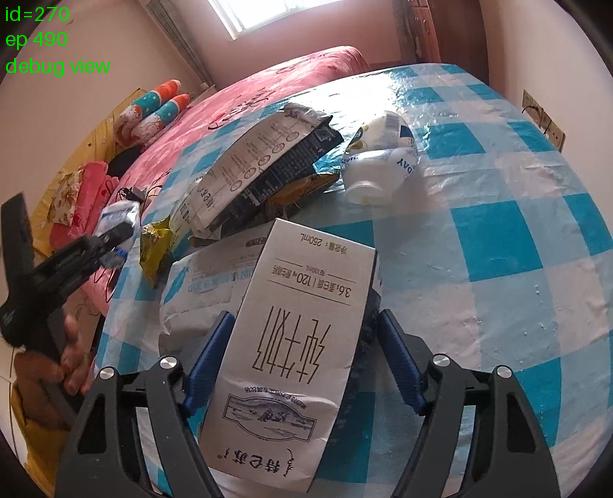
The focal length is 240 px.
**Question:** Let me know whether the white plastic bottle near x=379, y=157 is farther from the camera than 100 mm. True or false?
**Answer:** true

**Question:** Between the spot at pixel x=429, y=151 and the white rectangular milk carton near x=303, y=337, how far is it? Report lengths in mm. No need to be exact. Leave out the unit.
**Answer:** 184

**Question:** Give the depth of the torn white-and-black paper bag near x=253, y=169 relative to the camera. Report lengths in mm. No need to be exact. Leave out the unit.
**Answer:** 169

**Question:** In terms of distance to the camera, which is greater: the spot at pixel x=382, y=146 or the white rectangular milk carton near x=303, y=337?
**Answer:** spot at pixel x=382, y=146

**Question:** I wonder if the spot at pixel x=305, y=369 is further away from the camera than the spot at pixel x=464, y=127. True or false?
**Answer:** false

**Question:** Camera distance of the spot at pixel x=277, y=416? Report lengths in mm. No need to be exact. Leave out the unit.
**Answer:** 76

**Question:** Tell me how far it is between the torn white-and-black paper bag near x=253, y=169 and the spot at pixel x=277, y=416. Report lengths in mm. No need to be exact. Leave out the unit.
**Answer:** 161

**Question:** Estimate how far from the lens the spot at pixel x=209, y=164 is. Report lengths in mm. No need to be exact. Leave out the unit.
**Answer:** 337

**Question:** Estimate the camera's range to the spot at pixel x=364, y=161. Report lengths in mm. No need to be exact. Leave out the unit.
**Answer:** 157

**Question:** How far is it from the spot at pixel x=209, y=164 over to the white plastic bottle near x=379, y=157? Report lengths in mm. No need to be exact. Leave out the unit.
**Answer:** 289

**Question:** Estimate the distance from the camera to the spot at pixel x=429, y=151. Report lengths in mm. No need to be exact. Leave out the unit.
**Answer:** 174

